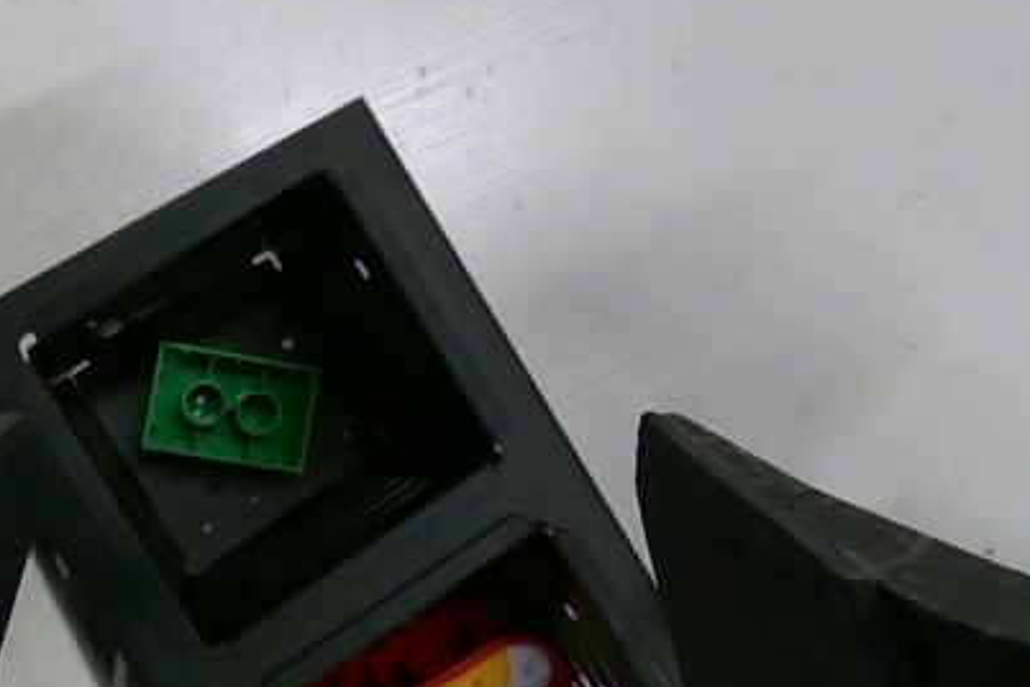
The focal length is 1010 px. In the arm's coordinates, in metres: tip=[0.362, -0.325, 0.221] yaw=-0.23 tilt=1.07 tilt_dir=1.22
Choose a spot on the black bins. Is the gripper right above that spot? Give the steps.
Black bins: at (413, 247)
Going straight down, the gripper lands at: (241, 467)
Offset right in the image ~ 0.030 m
Offset up in the image ~ 0.046 m
Image right, in the arm's axes = (cos(yaw), sin(yaw)) = (cos(-0.23), sin(-0.23)) = (0.974, -0.228)
Image up, in the arm's axes = (-sin(yaw), cos(yaw)) = (0.228, 0.974)
Move = offset right * image right + offset up * image up = 0.030 * (0.974, -0.228) + 0.046 * (0.228, 0.974) = (0.040, 0.038) m
Goal = tip + move = (0.362, -0.325) + (0.040, 0.038) = (0.402, -0.287) m
Length of the move = sqrt(0.040**2 + 0.038**2) = 0.055 m
Lined up (within 0.02 m)? 0.055 >= 0.02, so no
